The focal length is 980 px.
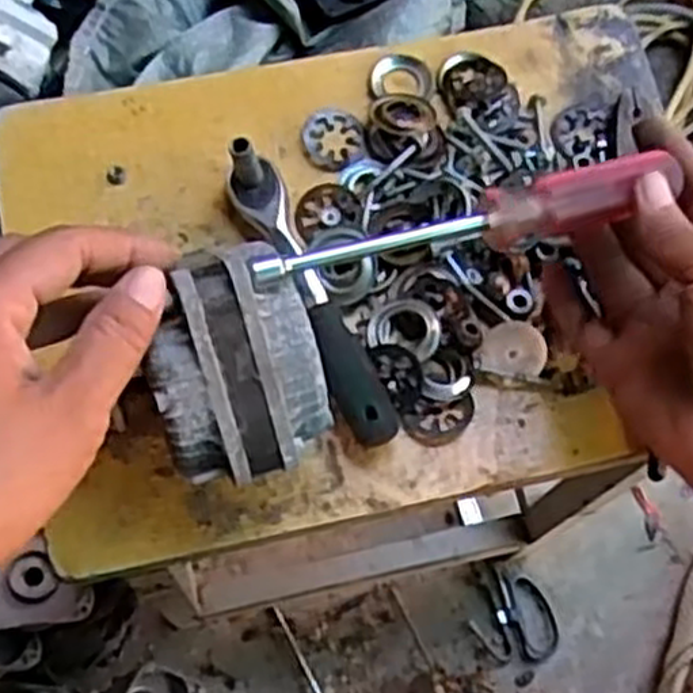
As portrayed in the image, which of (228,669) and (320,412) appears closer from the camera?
(320,412)

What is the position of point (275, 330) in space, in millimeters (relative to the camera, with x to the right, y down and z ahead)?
(-25, -6, 353)

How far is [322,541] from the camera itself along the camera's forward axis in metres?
0.854

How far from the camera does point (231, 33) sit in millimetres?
942

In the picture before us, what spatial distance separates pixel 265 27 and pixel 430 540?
518 mm

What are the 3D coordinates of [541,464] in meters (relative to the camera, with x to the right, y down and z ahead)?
(0.087, 0.053, 0.440)

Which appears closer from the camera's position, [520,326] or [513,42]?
[520,326]

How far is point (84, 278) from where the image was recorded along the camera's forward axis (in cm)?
33.5

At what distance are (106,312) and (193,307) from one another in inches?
1.29

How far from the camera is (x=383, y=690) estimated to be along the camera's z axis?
807 mm

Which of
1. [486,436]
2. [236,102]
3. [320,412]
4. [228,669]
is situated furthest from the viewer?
[228,669]

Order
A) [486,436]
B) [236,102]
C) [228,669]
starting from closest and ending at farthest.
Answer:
1. [486,436]
2. [236,102]
3. [228,669]

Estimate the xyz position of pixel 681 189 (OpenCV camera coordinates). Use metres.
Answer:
(0.133, -0.062, 0.393)

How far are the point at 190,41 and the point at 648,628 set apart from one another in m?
0.676

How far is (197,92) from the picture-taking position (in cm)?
48.9

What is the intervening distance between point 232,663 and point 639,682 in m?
0.345

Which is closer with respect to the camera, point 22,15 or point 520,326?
point 520,326

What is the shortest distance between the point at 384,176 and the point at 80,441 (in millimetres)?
227

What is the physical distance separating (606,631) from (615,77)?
1.714ft

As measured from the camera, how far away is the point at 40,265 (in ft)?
1.036

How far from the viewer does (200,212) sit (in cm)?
47.0

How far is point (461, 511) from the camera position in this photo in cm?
86.9

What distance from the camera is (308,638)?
2.691ft
